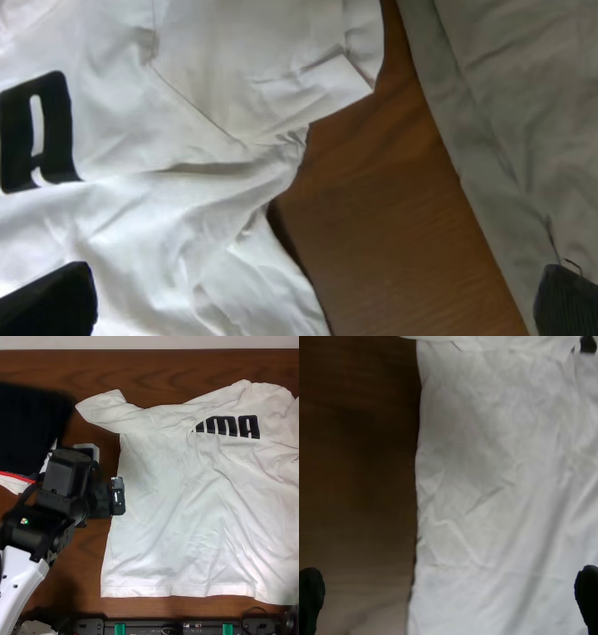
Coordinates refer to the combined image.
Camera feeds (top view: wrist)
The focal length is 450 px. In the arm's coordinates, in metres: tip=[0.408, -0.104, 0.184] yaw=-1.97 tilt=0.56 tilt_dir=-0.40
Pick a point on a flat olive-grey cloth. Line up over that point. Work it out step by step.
Flat olive-grey cloth: pixel (596, 56)
Going straight down, the gripper lands at: (313, 231)
Error right in the image ≈ 0.182 m
Error up in the image ≈ 0.114 m
Image right, in the arm's axes = (cos(yaw), sin(yaw)) = (cos(-1.97), sin(-1.97)) = (-0.389, -0.921)
Image up, in the arm's axes = (-sin(yaw), cos(yaw)) = (0.921, -0.389)
Move = error right · image right + error up · image up = 0.182 · (-0.389, -0.921) + 0.114 · (0.921, -0.389) = (0.034, -0.212) m
New position = tip + move = (0.408, -0.104) + (0.034, -0.212) = (0.442, -0.316) m
Length of the move = √(0.034² + (-0.212)²) = 0.215 m
Already lined up (within 0.02 m)? 0.215 ≥ 0.02, so no
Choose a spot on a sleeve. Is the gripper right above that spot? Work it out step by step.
Sleeve: pixel (276, 14)
Going straight down, the gripper lands at: (313, 231)
Error right in the image ≈ -0.026 m
Error up in the image ≈ 0.139 m
Image right, in the arm's axes = (cos(yaw), sin(yaw)) = (cos(-1.97), sin(-1.97)) = (-0.389, -0.921)
Image up, in the arm's axes = (-sin(yaw), cos(yaw)) = (0.921, -0.389)
Move = error right · image right + error up · image up = -0.026 · (-0.389, -0.921) + 0.139 · (0.921, -0.389) = (0.138, -0.030) m
New position = tip + move = (0.408, -0.104) + (0.138, -0.030) = (0.546, -0.134) m
Length of the move = √(0.138² + (-0.030)²) = 0.141 m
Lined up (within 0.02 m)? 0.141 ≥ 0.02, so no
